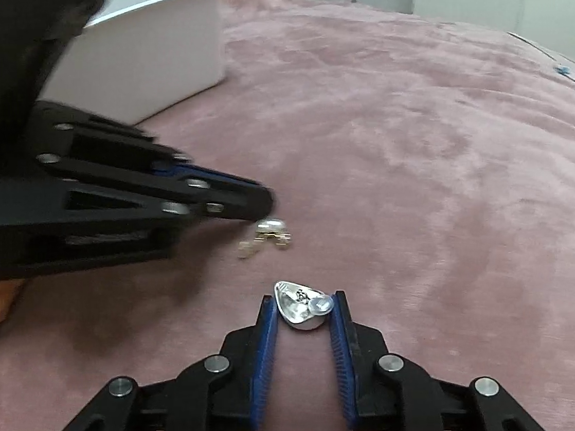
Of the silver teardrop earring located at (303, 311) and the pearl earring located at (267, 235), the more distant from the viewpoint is the pearl earring.
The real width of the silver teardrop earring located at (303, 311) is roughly 2.1 cm.
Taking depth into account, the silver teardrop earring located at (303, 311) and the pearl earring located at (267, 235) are 4.6 cm apart.
